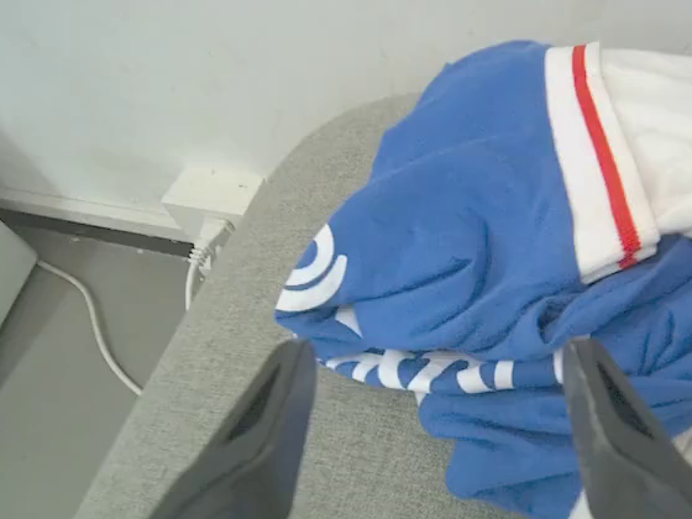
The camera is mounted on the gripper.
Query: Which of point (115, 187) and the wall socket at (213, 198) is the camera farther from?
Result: It would be point (115, 187).
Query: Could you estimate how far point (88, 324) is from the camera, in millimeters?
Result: The depth is 819mm.
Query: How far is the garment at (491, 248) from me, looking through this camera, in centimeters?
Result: The depth is 18cm.
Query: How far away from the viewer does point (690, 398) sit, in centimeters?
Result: Roughly 14cm from the viewpoint.
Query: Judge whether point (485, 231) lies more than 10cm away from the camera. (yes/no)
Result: yes
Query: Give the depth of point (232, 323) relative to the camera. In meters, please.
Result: 0.27m, roughly.
